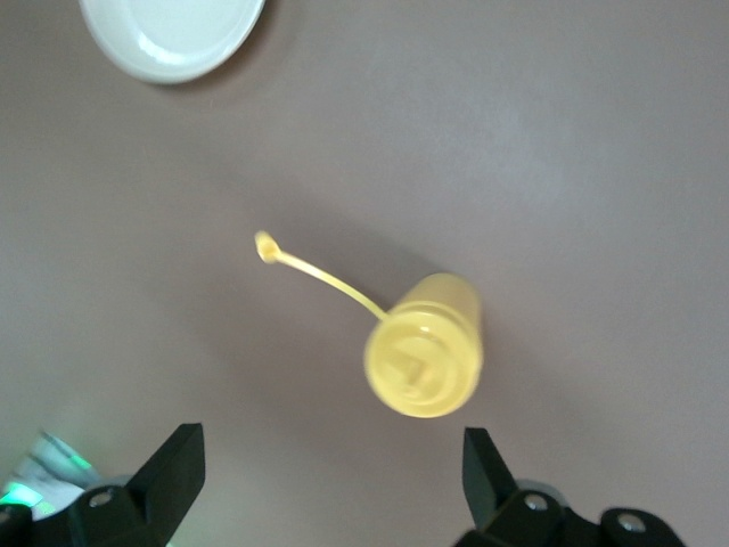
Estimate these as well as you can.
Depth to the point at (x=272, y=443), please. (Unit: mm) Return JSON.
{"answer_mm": 459}
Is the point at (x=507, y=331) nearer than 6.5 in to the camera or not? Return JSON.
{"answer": false}
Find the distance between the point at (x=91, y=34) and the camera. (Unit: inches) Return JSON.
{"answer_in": 17.7}
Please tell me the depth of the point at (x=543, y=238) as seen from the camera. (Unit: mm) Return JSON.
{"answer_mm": 369}
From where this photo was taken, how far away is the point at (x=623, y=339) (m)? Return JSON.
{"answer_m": 0.364}
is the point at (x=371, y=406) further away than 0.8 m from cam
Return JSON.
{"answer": false}
